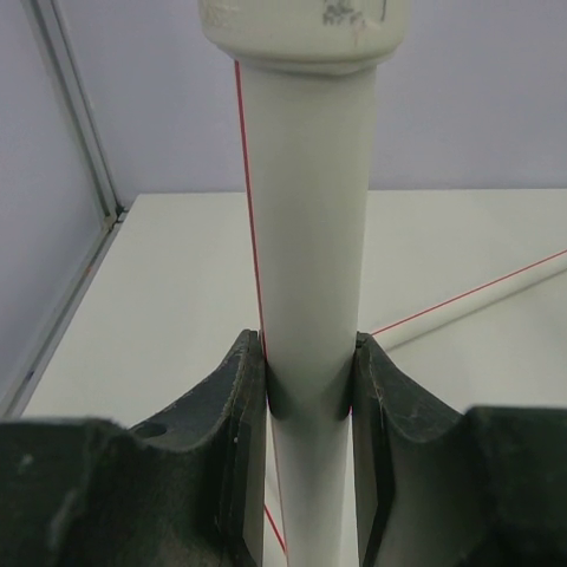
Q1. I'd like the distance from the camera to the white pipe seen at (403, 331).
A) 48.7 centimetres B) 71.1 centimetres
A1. A) 48.7 centimetres

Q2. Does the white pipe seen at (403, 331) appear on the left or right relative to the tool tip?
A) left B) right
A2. B) right

